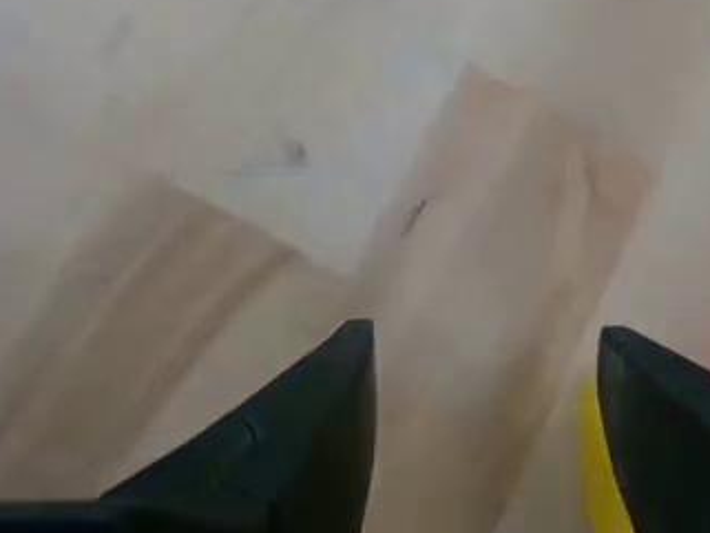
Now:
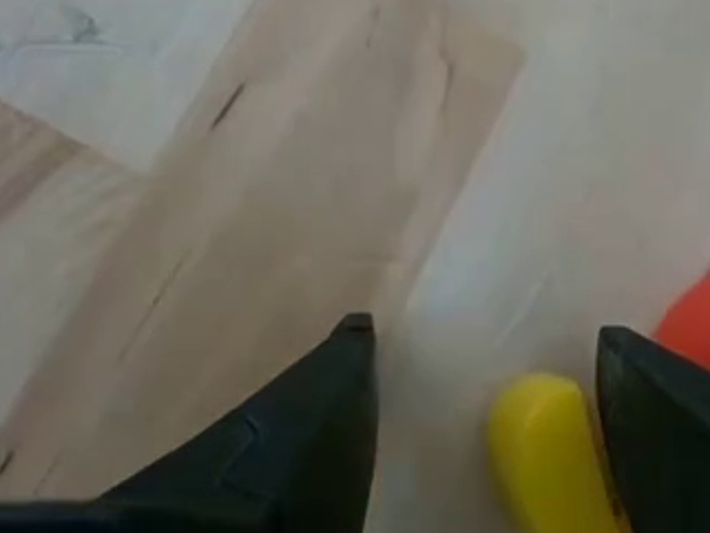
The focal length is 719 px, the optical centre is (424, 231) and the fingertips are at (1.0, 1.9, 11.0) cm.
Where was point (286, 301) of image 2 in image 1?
[465, 378]
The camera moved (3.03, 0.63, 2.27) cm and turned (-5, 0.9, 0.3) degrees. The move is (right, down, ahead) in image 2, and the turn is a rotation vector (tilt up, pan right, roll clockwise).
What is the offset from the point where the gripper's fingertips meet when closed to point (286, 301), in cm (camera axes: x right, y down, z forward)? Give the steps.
Same point in image 1: (465, 378)
Lens distortion: small
Corrected for the turn = (465, 378) rotated by (5, -0.9, -0.3) degrees = (454, 313)
Shift in x = 454 - 286 = 168 px
Pixels from centre = 454 - 424 = 30 px
Depth = (focal length * move right - pixels from centre * move ahead) / shift = (719 * 3.03 - 30 * 2.27) / 168 = (2178.57 - 68.1) / 168 = 2110.47 / 168 = 12.6 cm
Right of the camera = (x - centre x) * depth / focal length = (286 - 424) * 12.6 / 719 = -2.4 cm
Down from the camera = (y - centre y) * depth / focal length = (301 - 231) * 12.6 / 719 = 1.2 cm
From the fingertips = (right, down, depth) - fingertips = (-2.4, 1.2, 12.6) - (1.0, 1.9, 11.0) = (-3.4, -0.7, 1.6) cm
Between the fingers? no
